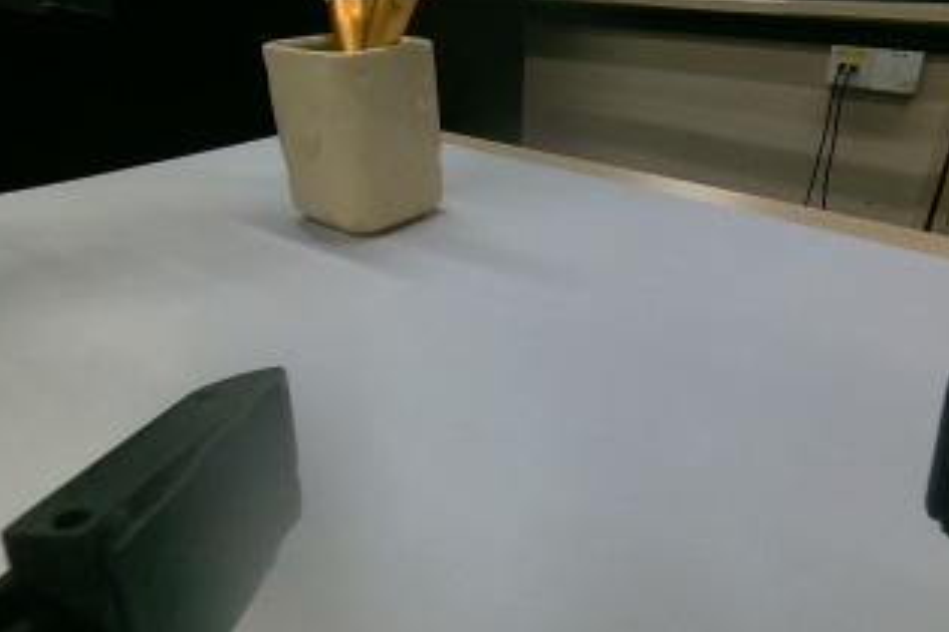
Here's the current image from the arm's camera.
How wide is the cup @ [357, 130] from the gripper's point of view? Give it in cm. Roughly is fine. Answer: 10
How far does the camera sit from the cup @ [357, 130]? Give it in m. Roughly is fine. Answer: 0.38
